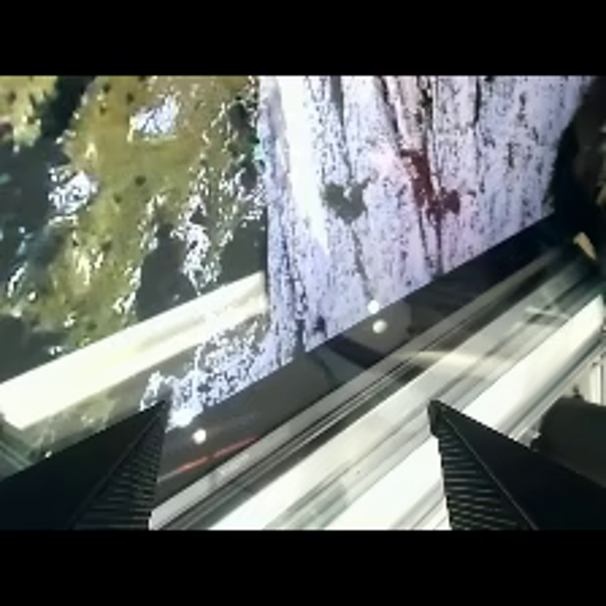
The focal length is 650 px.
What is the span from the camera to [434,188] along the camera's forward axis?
16.92 inches

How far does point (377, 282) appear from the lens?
41.5cm

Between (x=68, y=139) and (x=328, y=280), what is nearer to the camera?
(x=68, y=139)

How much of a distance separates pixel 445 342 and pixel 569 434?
13.5cm

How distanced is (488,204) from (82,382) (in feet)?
1.04

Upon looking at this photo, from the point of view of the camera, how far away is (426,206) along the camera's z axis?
16.89 inches

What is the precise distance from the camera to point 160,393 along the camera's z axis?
328mm

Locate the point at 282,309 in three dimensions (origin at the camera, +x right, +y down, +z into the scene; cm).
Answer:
(0.0, -0.2, 36.9)

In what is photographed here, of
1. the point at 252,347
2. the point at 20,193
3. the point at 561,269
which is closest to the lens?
the point at 20,193

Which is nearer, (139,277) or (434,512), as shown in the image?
(139,277)

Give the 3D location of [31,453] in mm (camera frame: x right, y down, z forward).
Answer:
(-112, 62, 290)

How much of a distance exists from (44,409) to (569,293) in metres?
0.45

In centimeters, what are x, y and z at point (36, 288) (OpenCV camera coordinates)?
(-10.4, -1.1, 27.5)

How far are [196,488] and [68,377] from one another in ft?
0.33

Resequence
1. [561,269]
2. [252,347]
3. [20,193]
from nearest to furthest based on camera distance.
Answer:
[20,193] < [252,347] < [561,269]

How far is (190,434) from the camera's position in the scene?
0.34m

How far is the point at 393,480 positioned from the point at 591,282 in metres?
0.29

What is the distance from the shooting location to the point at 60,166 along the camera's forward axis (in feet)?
0.88

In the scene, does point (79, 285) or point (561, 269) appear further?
point (561, 269)

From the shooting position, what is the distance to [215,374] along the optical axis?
0.35 meters

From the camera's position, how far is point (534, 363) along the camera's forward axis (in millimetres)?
536

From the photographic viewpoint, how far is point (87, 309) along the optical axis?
0.29 meters

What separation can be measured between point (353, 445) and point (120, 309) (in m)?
0.19
